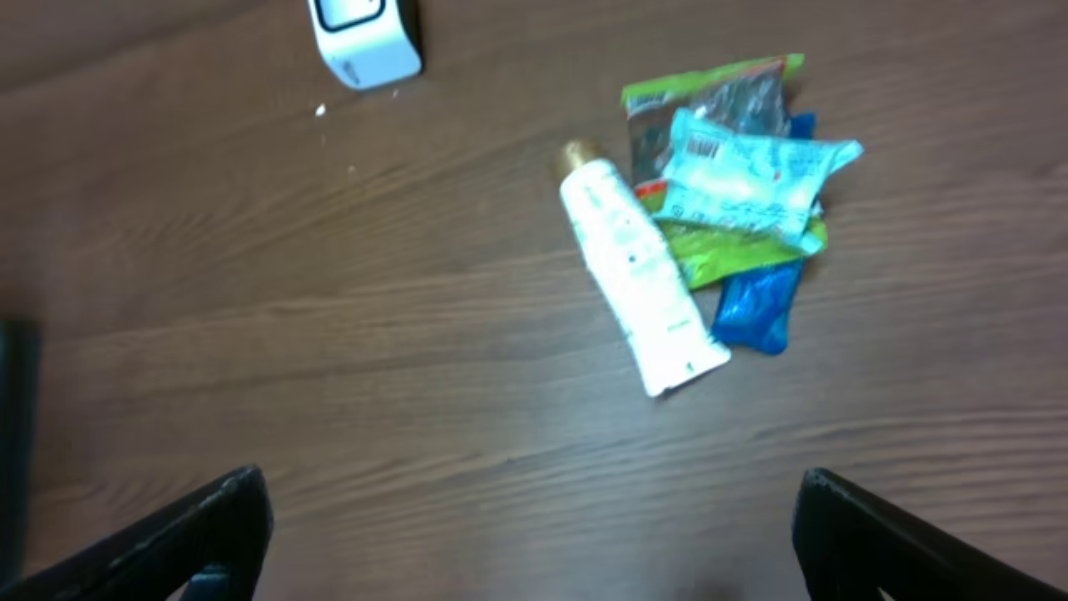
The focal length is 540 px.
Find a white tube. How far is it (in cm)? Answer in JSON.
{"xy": [631, 266], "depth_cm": 42.0}
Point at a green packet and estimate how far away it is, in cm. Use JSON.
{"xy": [718, 252], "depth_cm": 41.5}
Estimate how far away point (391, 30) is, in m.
0.512
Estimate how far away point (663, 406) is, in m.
0.426
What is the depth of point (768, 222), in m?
0.360
